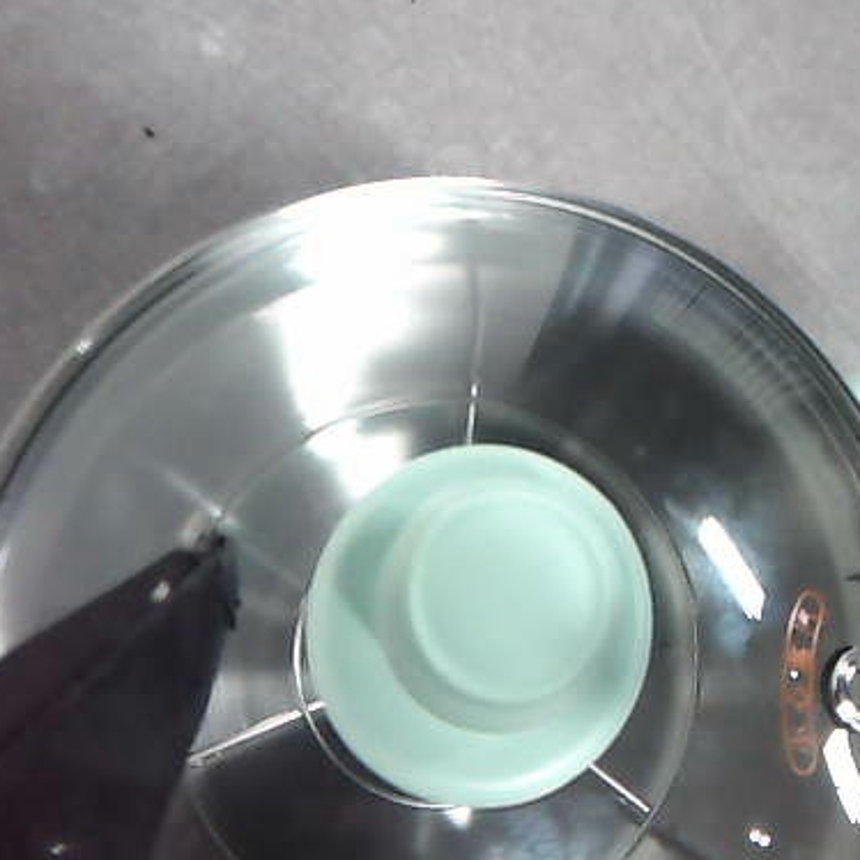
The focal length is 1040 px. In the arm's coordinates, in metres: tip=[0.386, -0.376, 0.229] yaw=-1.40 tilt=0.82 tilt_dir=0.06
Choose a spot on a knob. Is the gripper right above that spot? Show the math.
Knob: at (479, 619)
Where the gripper would land: (558, 575)
Gap right in the image: about -0.010 m
Gap up in the image: about -0.005 m
Image right, in the arm's axes = (cos(yaw), sin(yaw)) = (cos(-1.40), sin(-1.40)) = (0.170, -0.985)
Image up, in the arm's axes = (-sin(yaw), cos(yaw)) = (0.985, 0.170)
Move = gap right * image right + gap up * image up = -0.010 * (0.170, -0.985) + (-0.005) * (0.985, 0.170) = (-0.007, 0.009) m
Goal = tip + move = (0.386, -0.376) + (-0.007, 0.009) = (0.379, -0.367) m
Length of the move = sqrt((-0.007)^2 + 0.009^2) = 0.011 m
Lined up (within 0.02 m)? 0.011 < 0.02, so yes
